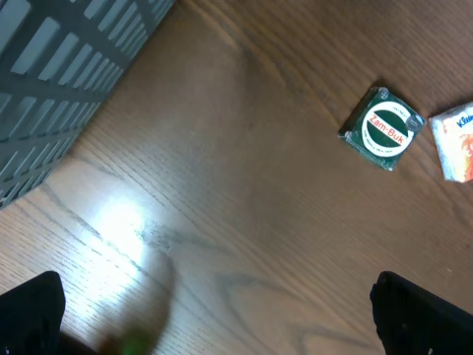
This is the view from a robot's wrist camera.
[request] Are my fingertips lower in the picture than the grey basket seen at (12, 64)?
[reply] yes
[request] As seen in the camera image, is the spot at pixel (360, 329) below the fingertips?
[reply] yes
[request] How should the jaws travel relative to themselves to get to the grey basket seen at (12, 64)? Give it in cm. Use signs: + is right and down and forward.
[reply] [-8.0, -5.7, 6.2]
